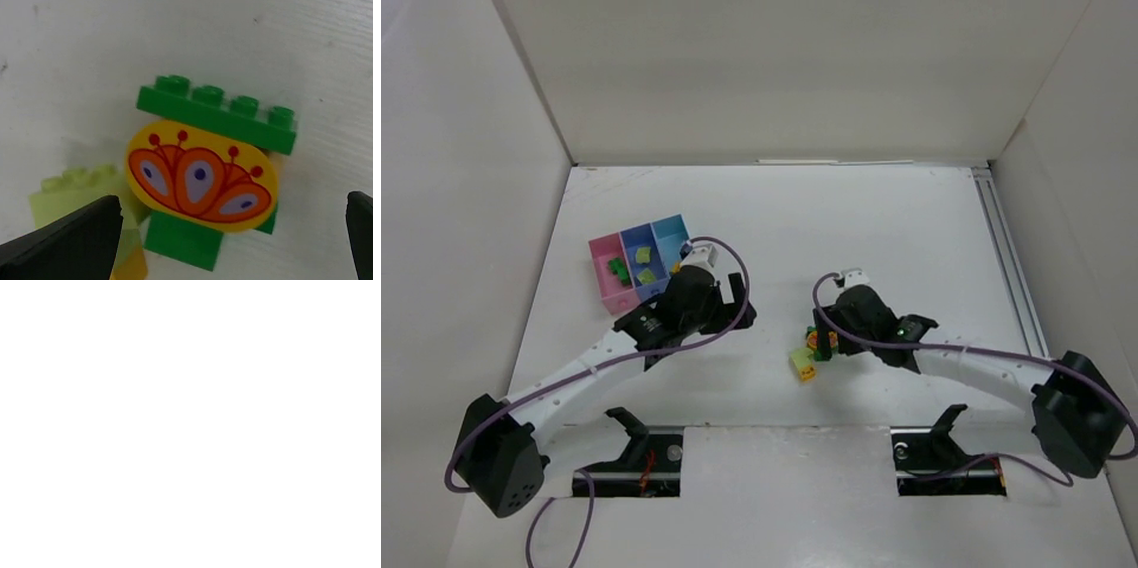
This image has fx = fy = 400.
**Question:** Is the light green brick @ (78, 193) on the left or right of the gripper as seen in the photo?
A. right B. left
**Answer:** B

**Question:** How much reach is still needed along the approach axis to get level with the light green brick @ (78, 193)?
**Answer:** 13 millimetres.

